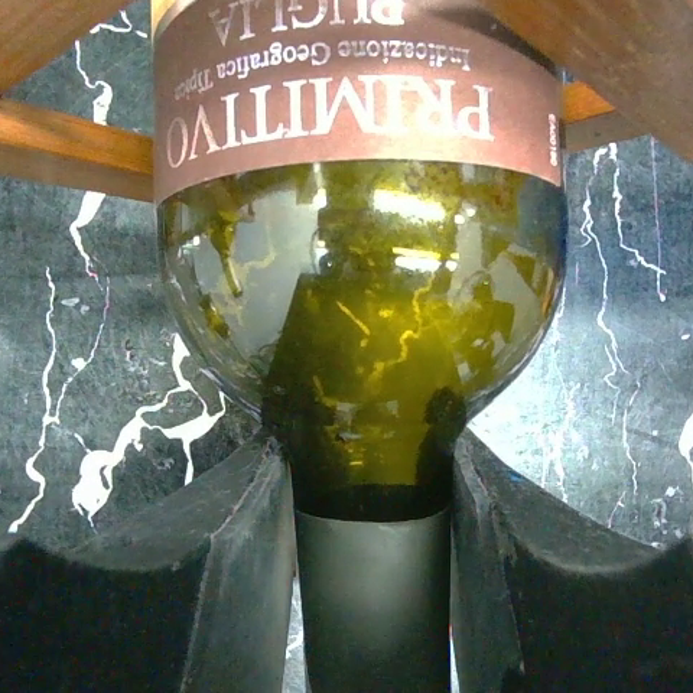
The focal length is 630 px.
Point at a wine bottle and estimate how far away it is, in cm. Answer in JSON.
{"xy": [361, 191], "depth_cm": 8.9}
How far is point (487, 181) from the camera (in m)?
0.093
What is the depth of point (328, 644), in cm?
10.8
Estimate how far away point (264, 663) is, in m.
0.098
